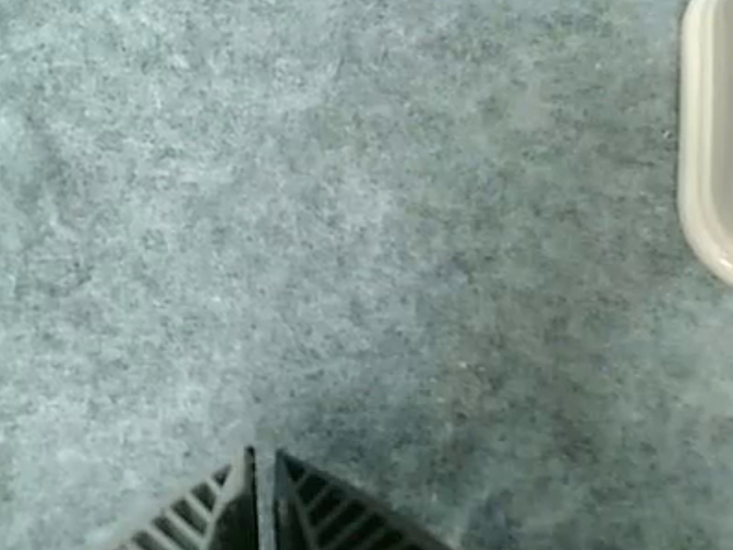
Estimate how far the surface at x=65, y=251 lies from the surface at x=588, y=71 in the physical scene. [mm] Roughly 101 millimetres
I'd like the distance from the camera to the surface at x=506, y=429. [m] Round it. Roughly 0.14 metres
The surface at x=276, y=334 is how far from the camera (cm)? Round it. Roughly 14 centimetres
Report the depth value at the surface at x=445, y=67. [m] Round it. Roughly 0.16 metres
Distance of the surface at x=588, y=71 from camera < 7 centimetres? No
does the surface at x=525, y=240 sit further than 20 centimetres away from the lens No
